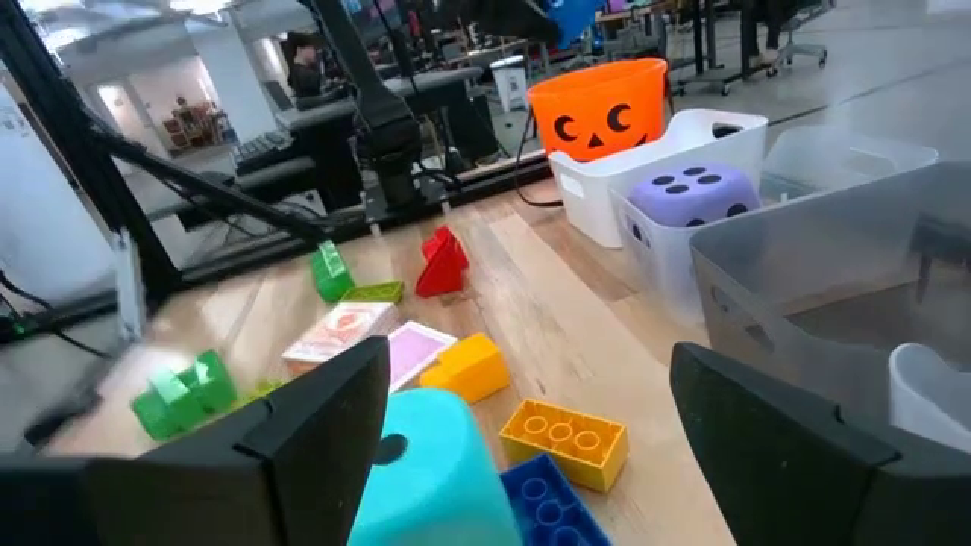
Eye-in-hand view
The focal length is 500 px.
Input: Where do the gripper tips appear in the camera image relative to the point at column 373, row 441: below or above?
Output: above
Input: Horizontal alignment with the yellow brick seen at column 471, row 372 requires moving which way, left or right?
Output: left
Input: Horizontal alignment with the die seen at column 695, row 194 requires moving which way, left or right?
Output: right
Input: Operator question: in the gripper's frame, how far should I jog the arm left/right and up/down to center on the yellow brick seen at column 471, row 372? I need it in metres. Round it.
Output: 0.02 m to the left, 0.13 m down
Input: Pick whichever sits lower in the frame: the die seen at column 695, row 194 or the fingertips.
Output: the fingertips
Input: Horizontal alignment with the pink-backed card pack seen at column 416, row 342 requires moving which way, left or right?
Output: left
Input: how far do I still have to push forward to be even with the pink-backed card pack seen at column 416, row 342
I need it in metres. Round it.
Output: 0.26 m
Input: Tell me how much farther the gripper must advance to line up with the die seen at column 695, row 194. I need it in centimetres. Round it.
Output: 27 cm
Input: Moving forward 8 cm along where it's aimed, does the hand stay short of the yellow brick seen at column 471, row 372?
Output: yep
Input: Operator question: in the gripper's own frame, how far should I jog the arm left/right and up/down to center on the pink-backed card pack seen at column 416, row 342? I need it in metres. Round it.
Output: 0.07 m to the left, 0.13 m down
